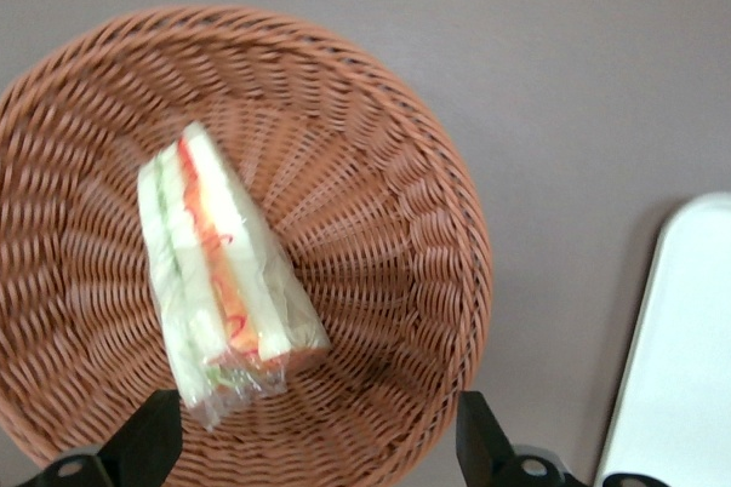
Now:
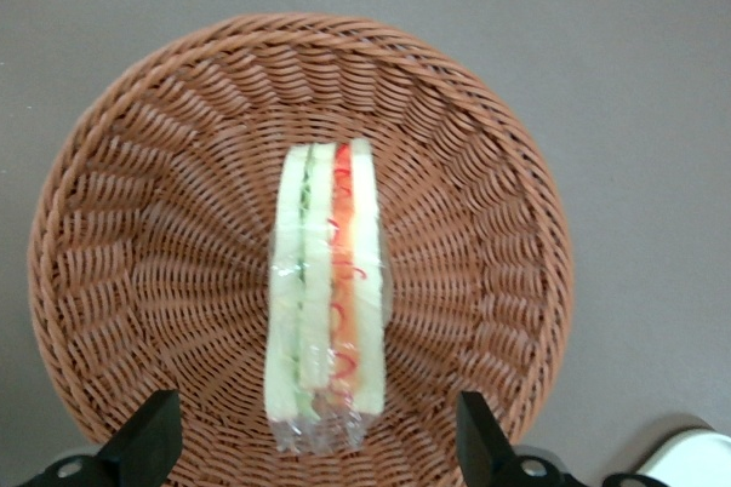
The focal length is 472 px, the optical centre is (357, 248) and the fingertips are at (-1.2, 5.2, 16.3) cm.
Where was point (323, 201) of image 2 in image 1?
[176, 195]
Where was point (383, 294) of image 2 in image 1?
[254, 246]
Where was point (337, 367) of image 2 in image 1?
[231, 330]
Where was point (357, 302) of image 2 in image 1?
[231, 264]
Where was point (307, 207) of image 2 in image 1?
[165, 207]
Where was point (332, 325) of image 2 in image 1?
[218, 298]
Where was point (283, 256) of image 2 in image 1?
[156, 256]
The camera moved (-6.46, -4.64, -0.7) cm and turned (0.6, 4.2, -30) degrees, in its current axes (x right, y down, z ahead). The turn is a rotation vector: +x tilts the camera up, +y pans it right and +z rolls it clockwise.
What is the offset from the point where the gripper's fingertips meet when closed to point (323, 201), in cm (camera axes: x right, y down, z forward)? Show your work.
Same point in image 1: (176, 195)
Lens distortion: small
Corrected for the turn = (176, 195) rotated by (-0.6, -4.2, 30) degrees = (189, 104)
Shift in x = 189 - 323 = -134 px
Pixels from centre = 189 - 357 = -168 px
Depth = (focal length * move right - pixels from centre * move ahead) / shift = (472 * (-6.46) - (-168) * (-0.7)) / (-134) = (-3049.12 - 117.6) / (-134) = -3166.72 / (-134) = 23.6 cm
Right of the camera = (x - centre x) * depth / focal length = (323 - 357) * 23.6 / 472 = -1.7 cm
Down from the camera = (y - centre y) * depth / focal length = (201 - 248) * 23.6 / 472 = -2.4 cm
From the fingertips = (right, down, depth) - fingertips = (-1.7, -2.4, 23.6) - (-1.2, 5.2, 16.3) = (-0.5, -7.6, 7.3) cm
Between the fingers? no
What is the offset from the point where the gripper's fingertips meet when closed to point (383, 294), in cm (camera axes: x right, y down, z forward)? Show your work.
Same point in image 1: (254, 246)
Lens distortion: small
Corrected for the turn = (254, 246) rotated by (-0.6, -4.2, 30) degrees = (233, 190)
Shift in x = 233 - 383 = -150 px
Pixels from centre = 233 - 357 = -124 px
Depth = (focal length * move right - pixels from centre * move ahead) / shift = (472 * (-6.46) - (-124) * (-0.7)) / (-150) = (-3049.12 - 86.8) / (-150) = -3135.92 / (-150) = 20.9 cm
Right of the camera = (x - centre x) * depth / focal length = (383 - 357) * 20.9 / 472 = 1.2 cm
Down from the camera = (y - centre y) * depth / focal length = (294 - 248) * 20.9 / 472 = 2.0 cm
From the fingertips = (right, down, depth) - fingertips = (1.2, 2.0, 20.9) - (-1.2, 5.2, 16.3) = (2.4, -3.2, 4.6) cm
Between the fingers? no
